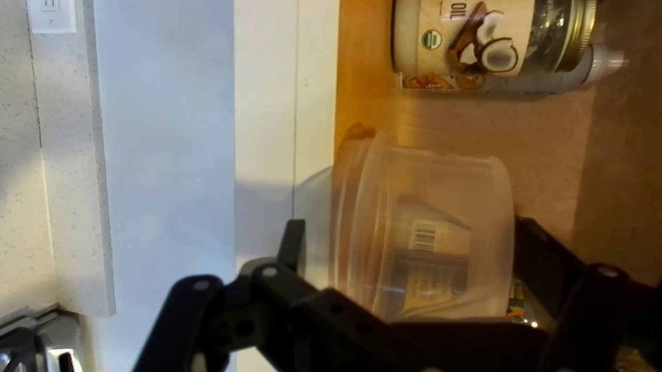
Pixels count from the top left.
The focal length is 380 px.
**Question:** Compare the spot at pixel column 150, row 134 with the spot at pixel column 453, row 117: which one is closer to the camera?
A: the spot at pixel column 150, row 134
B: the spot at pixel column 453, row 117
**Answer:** B

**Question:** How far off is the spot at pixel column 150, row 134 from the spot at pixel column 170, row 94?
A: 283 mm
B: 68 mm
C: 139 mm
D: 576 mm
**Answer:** B

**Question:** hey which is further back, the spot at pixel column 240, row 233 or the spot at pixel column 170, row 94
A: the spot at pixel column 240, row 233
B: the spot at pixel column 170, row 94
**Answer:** B

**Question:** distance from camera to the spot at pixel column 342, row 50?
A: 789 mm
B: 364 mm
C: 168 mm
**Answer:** C

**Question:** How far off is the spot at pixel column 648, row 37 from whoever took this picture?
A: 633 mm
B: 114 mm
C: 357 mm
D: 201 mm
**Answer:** C

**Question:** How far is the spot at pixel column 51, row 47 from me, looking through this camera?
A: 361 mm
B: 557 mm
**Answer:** B

